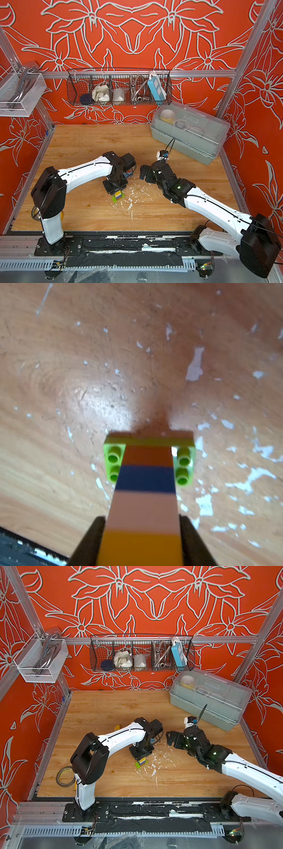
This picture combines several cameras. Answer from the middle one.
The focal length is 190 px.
**Question:** How much approach distance remains between the fingertips and the lime-based tower at <144, 479>? (Unit: millimeters) Format: JSON
**Answer:** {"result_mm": 16}

**Question:** Find the gripper displacement, left-right and up-down in the camera view, that aligns it with the lime-based tower at <144, 479>. (Unit: millimeters) Format: JSON Use signs: + is right and up.
**Answer:** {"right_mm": 4, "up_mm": 13}

